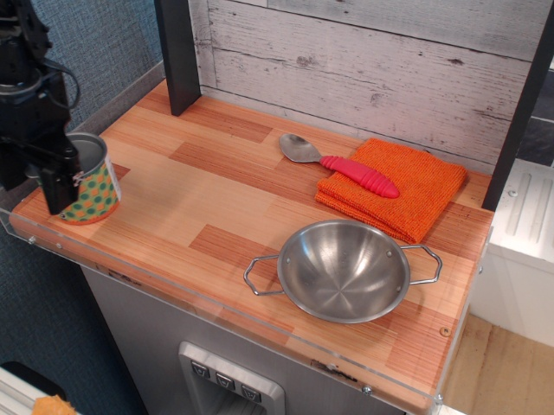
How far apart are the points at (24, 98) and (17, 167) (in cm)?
9.1
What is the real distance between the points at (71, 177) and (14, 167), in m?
0.081
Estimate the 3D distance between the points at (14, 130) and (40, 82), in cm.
4.1
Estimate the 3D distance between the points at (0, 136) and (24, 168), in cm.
3.8
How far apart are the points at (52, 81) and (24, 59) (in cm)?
2.8
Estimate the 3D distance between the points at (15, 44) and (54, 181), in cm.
9.9
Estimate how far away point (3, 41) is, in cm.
34.3
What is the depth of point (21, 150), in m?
0.410
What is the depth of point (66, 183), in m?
0.405
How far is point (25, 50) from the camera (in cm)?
36.0
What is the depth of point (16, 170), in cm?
44.2
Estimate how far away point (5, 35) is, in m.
0.342
